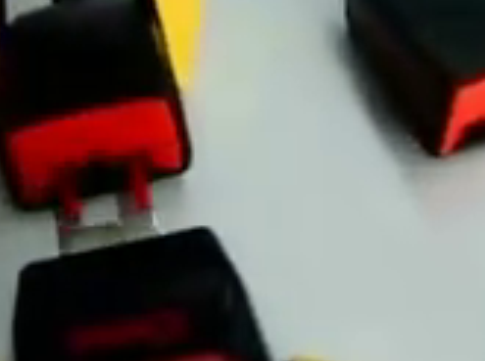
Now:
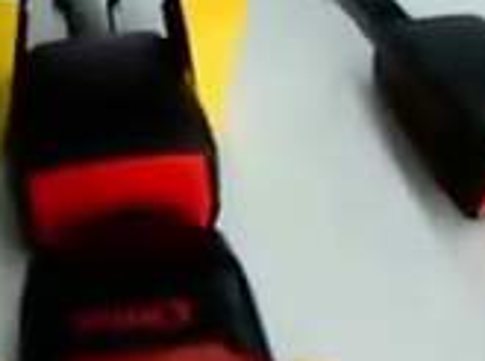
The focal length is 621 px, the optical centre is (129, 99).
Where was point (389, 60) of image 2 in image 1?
[359, 8]
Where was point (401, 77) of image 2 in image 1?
[369, 24]
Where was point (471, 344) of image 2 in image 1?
[431, 280]
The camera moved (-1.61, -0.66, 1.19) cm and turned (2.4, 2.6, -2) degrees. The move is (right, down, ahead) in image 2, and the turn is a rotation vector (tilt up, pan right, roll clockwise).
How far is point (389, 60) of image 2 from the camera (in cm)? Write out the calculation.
Match in image 1: (359, 8)
Lens distortion: too large to triangulate
Depth ≈ 18.4 cm
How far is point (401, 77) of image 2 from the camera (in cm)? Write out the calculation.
Match in image 1: (369, 24)
Lens distortion: too large to triangulate
Depth ≈ 17.8 cm
